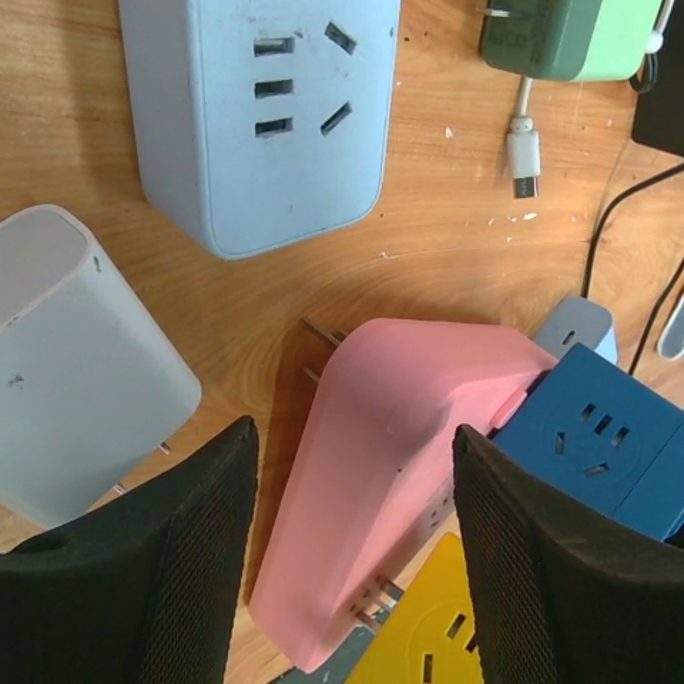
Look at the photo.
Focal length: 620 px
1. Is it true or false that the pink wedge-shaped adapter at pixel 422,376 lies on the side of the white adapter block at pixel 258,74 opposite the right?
false
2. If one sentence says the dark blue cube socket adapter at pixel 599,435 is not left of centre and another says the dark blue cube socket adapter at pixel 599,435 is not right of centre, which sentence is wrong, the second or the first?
the second
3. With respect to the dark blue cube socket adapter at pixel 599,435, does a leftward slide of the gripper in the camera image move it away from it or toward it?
away from it
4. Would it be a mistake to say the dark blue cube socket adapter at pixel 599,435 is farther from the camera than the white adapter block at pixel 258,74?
no
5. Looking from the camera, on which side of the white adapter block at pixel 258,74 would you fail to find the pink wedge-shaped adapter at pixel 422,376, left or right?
left
